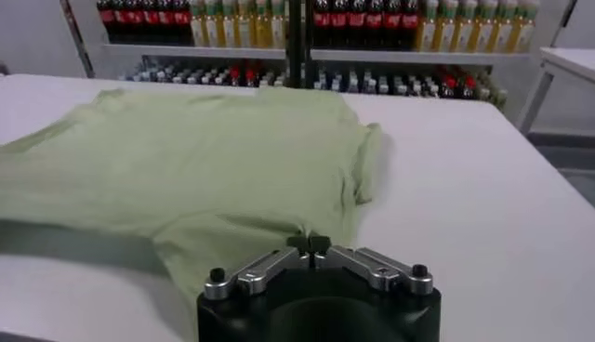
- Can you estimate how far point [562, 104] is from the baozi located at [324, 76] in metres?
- no baozi visible
- Point to a white desk, then give the depth in metres.
- [484, 187], 0.4 meters
